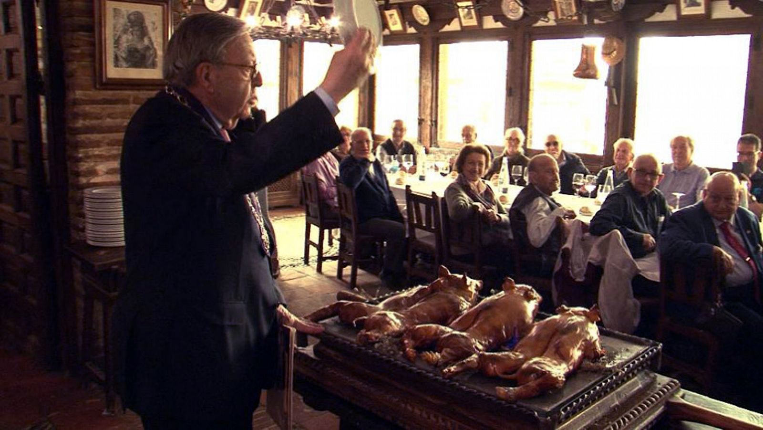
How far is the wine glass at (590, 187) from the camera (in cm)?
544.5
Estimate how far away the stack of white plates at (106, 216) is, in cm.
320.7
